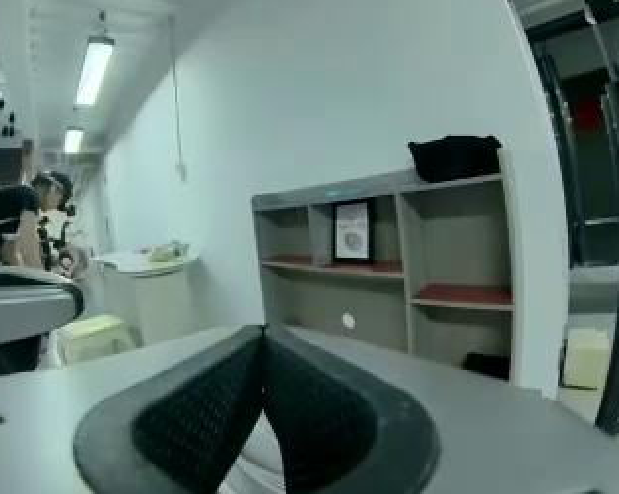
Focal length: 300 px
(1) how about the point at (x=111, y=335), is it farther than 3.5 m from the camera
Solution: No.
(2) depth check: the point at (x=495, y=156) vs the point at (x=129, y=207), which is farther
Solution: I think the point at (x=129, y=207).
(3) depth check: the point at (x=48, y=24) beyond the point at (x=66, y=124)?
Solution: No.
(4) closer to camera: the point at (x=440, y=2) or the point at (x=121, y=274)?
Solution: The nearer one is the point at (x=440, y=2).
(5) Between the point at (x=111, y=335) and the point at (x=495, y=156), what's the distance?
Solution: It's about 1.86 m.
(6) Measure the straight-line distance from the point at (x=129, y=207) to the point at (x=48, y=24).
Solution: My estimate is 2.12 m.
